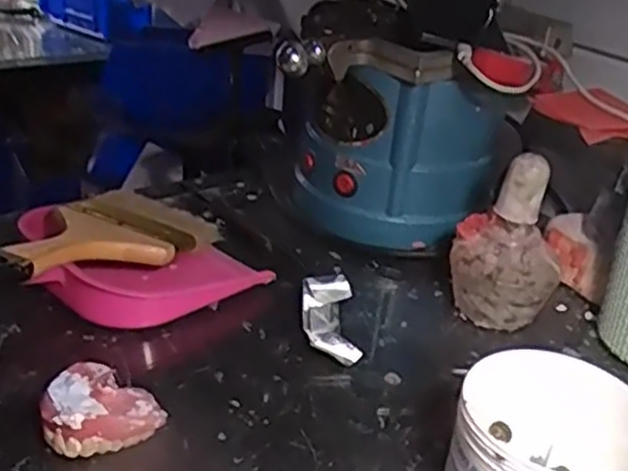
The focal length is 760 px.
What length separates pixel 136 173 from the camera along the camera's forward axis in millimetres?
958

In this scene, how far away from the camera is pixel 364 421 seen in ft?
1.418

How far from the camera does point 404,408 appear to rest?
0.444m

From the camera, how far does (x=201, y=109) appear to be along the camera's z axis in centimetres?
98.3

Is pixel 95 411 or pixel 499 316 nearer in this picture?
pixel 95 411

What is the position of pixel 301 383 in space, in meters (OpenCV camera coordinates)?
(-0.008, 0.090, 0.458)

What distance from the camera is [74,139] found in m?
0.942

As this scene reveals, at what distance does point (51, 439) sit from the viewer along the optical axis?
0.386 m

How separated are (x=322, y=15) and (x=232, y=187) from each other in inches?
8.60

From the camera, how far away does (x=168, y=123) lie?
954mm

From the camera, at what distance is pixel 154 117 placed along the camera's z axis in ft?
3.089

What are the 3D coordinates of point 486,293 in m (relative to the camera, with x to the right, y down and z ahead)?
(0.119, 0.040, 0.523)

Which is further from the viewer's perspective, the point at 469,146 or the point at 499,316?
the point at 469,146

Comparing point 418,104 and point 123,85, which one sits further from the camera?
point 123,85

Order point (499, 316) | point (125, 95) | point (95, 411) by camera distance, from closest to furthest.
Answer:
point (95, 411), point (499, 316), point (125, 95)

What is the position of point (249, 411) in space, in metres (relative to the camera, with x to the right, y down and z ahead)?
(-0.037, 0.100, 0.432)

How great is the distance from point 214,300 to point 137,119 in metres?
0.462

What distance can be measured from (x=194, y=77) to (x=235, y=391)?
61.5 centimetres

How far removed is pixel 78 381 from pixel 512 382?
0.233 metres

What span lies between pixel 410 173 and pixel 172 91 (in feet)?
1.542

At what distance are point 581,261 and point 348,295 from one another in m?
0.193

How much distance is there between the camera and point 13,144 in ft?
3.001

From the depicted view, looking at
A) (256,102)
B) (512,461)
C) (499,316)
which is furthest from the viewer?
(256,102)
